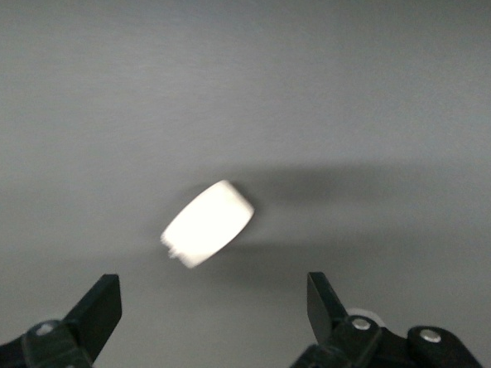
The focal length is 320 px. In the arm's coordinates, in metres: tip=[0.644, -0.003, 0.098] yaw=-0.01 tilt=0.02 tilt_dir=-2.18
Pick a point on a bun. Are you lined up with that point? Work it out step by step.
Bun: pixel (207, 224)
Going straight down, the gripper lands at: (222, 248)
Error right in the image ≈ -0.010 m
Error up in the image ≈ 0.019 m
Image right, in the arm's axes = (cos(yaw), sin(yaw)) = (cos(-0.01), sin(-0.01)) = (1.000, -0.010)
Image up, in the arm's axes = (-sin(yaw), cos(yaw)) = (0.010, 1.000)
Move = error right × image right + error up × image up = -0.010 × (1.000, -0.010) + 0.019 × (0.010, 1.000) = (-0.010, 0.019) m
Goal = tip + move = (0.644, -0.003) + (-0.010, 0.019) = (0.634, 0.016) m
Distance to move = √((-0.010)² + 0.019²) = 0.021 m
Lined up (within 0.02 m)? 0.021 ≥ 0.02, so no
